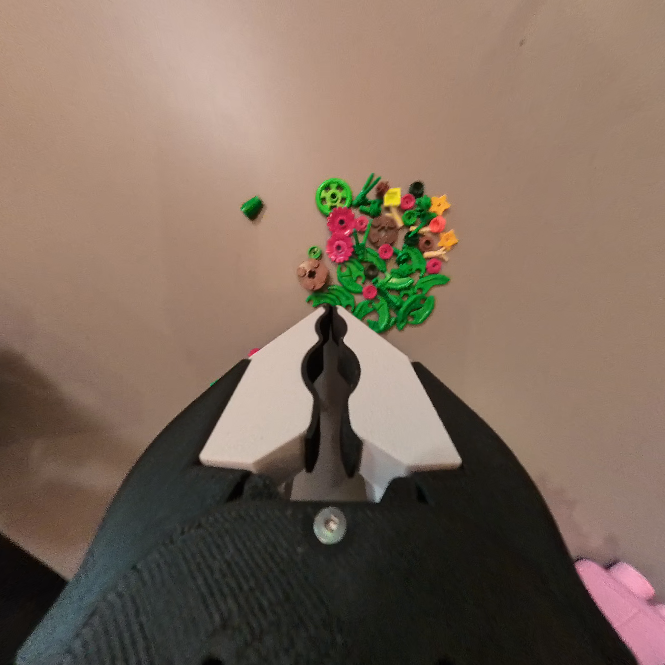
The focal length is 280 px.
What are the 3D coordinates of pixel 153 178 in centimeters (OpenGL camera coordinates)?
(-9.8, 8.4, -15.2)

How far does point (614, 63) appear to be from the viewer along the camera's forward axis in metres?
0.131

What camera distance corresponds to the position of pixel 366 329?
11.2cm

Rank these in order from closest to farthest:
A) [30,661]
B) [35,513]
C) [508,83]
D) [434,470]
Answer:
[30,661] → [434,470] → [508,83] → [35,513]

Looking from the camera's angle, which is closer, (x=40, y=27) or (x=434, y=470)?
(x=434, y=470)

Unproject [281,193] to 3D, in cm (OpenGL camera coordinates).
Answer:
(-2.8, 7.4, -14.9)

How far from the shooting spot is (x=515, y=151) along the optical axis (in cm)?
13.9

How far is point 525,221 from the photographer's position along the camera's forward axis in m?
0.143

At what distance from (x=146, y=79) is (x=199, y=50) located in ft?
0.104

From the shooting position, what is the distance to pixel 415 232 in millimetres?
143

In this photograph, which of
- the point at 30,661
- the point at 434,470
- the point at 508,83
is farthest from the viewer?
the point at 508,83

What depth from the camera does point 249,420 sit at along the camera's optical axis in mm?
74

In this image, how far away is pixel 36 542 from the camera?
189mm

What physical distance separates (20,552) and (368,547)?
31.1 centimetres

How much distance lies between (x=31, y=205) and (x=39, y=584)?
259mm

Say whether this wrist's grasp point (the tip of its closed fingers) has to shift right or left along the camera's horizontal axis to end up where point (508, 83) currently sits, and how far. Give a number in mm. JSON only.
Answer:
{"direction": "right", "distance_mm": 85}

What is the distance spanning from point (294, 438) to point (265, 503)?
1.7 cm

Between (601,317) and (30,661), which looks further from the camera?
(601,317)

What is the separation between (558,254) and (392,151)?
0.328 feet

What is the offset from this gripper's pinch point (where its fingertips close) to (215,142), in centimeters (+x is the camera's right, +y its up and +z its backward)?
(-6.2, 8.6, 0.5)

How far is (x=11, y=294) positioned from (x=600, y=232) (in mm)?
329

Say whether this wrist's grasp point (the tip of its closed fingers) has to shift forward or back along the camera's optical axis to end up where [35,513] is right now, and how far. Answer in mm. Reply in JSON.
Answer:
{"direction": "forward", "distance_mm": 33}

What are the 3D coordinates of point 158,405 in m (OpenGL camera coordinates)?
(-0.106, -0.044, -0.170)

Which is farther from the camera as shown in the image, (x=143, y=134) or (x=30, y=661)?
(x=143, y=134)

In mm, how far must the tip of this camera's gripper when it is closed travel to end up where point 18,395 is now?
206

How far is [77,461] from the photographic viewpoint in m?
0.179

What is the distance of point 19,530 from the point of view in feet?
0.618
